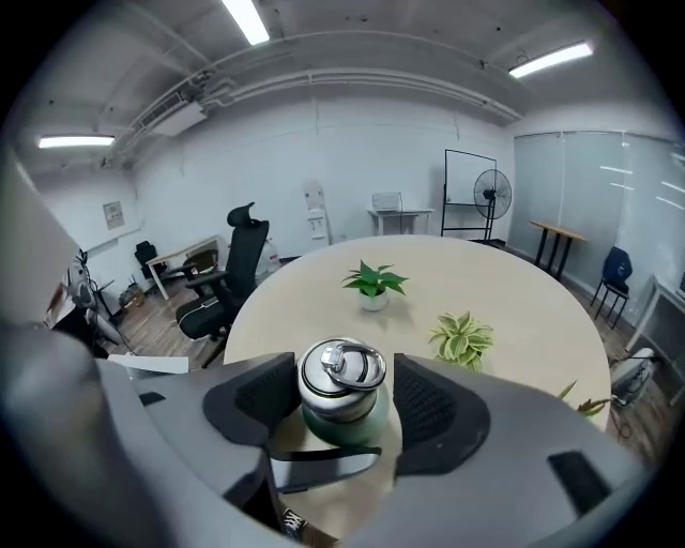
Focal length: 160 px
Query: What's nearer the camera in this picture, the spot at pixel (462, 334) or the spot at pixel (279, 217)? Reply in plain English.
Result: That's the spot at pixel (462, 334).
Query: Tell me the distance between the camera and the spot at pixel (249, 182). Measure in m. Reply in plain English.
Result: I'd estimate 2.14 m.
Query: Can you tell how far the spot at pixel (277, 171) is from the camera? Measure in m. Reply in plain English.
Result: 2.12 m or so.
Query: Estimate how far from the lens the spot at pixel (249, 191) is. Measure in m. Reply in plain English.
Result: Somewhere near 2.20 m.
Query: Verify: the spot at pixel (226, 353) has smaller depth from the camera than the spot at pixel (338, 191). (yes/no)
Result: Yes.
